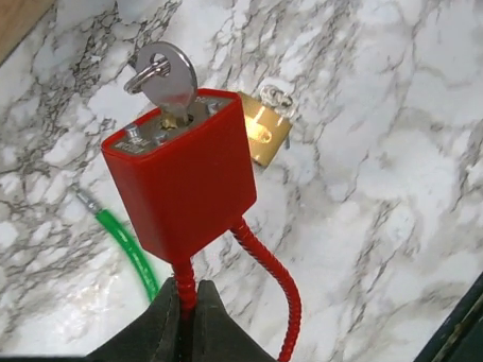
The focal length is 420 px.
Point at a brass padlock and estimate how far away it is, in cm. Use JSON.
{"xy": [266, 124], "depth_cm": 35.9}
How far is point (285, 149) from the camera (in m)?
0.376
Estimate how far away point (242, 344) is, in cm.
8.8
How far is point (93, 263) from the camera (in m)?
0.362
